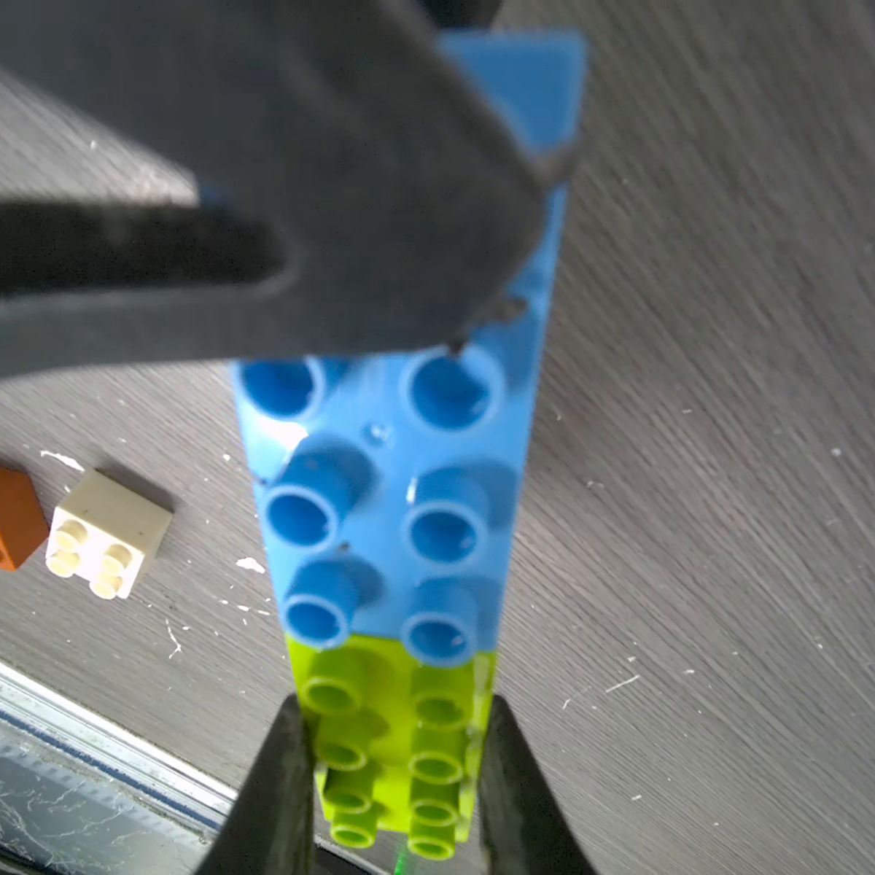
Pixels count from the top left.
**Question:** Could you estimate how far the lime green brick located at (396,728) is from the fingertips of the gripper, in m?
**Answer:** The fingertips are 0.017 m from the lime green brick located at (396,728).

